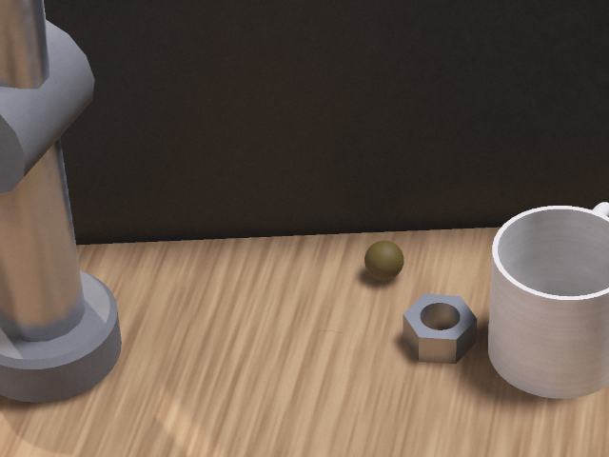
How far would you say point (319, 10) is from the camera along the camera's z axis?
108.0cm

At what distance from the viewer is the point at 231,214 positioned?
46.41 inches

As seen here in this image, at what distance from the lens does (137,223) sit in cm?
118.1

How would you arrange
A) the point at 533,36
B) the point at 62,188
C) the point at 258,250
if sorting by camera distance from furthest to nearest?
the point at 258,250
the point at 533,36
the point at 62,188

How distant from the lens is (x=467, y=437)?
1.05 m

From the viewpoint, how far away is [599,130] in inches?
45.01

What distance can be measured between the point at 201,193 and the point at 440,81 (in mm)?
171

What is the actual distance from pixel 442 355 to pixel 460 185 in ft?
0.42

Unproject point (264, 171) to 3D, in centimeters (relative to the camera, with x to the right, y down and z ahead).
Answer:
(-2.6, -3.6, 115.7)

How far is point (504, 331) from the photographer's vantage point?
3.487 feet

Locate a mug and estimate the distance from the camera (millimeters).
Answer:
(544, 325), 1037 millimeters

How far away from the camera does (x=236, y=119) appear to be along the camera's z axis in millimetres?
1130

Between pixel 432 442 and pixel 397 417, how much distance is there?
0.03 metres

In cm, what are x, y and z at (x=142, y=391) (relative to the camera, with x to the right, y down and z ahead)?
(-9.6, 9.7, 108.7)

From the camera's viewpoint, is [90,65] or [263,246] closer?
[90,65]

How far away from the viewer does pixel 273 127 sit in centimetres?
113.4

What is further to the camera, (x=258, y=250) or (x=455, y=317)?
(x=258, y=250)

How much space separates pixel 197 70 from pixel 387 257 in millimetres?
166
